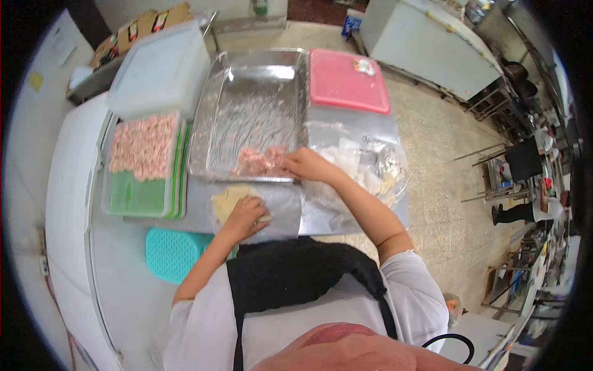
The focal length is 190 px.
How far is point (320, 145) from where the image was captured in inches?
20.43

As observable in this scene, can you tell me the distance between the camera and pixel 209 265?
37.0cm

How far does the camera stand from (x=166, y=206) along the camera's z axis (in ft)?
1.25

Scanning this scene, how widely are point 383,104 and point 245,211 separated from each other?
1.992 feet

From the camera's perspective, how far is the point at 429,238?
1420 mm

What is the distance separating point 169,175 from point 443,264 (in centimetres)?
226.1

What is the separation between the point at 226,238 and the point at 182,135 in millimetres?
320

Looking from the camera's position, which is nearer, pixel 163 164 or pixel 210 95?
pixel 163 164

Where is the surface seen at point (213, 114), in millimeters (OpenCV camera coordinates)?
(-267, -236, 543)

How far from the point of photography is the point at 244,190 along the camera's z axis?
0.51 metres

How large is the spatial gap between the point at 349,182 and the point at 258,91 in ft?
1.47

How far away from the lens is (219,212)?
19.54 inches

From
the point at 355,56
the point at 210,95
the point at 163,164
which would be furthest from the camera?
the point at 355,56

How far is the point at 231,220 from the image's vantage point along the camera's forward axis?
0.42 m

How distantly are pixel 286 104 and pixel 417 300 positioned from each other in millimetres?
611

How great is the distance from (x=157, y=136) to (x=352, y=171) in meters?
0.56

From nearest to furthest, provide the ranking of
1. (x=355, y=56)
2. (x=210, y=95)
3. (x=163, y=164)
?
(x=163, y=164), (x=210, y=95), (x=355, y=56)

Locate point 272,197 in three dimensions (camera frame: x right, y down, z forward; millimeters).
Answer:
(-65, 28, 528)

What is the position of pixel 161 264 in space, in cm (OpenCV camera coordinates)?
(-62.0, 35.4, 66.2)

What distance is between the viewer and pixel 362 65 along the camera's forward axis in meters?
0.64

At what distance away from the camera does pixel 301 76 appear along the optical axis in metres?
0.56

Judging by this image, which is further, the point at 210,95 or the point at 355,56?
the point at 355,56
